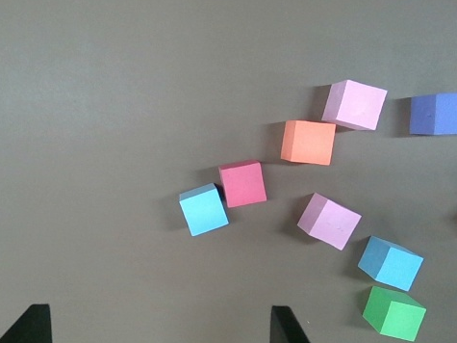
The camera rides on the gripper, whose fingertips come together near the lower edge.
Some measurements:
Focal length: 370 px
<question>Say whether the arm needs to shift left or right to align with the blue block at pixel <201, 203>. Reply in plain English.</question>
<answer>To line up with the blue block at pixel <201, 203>, the gripper must shift right.</answer>
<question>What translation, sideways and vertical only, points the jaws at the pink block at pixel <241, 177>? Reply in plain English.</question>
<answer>Along its own axes, the gripper should go toward the pink block at pixel <241, 177> by 9.7 cm right and 4.0 cm up.</answer>
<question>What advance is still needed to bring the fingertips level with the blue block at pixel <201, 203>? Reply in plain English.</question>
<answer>In the pointing direction, the distance still to close between the jaws and the blue block at pixel <201, 203> is 40.6 cm.</answer>
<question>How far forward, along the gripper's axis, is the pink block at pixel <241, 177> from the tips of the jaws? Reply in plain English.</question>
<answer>Along where the gripper points, the separation between its tips and the pink block at pixel <241, 177> is 40.5 cm.</answer>
